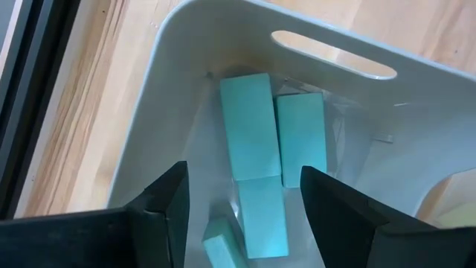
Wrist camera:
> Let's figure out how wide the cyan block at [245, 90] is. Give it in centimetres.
2.9
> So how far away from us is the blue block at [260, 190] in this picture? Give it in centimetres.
15.9
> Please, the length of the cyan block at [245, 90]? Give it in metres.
0.059
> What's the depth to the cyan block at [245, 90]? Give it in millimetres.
138
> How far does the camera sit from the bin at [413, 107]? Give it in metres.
0.122
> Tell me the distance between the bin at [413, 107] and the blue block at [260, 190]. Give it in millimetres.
98
